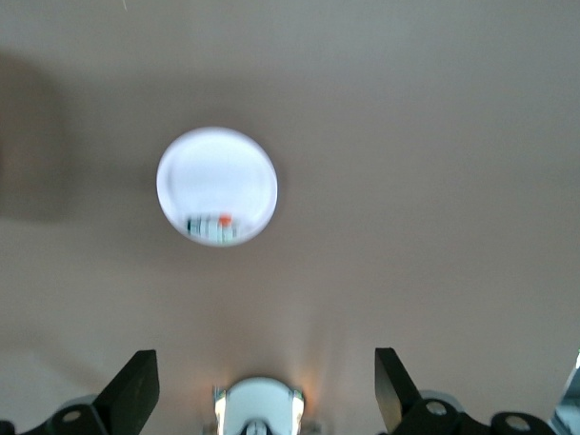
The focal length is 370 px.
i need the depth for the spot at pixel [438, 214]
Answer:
61.6 cm
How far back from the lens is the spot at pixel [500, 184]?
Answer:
59.7 cm
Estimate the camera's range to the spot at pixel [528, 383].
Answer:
78.8 cm
